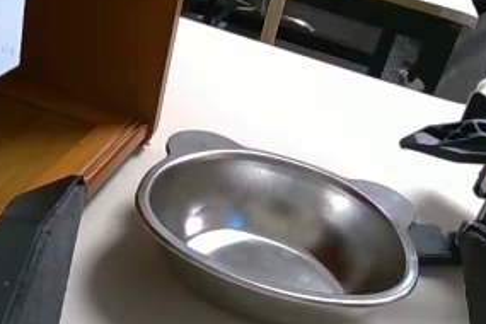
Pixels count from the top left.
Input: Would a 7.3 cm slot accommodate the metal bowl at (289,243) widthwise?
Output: no
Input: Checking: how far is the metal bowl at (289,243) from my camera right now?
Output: 0.396 m
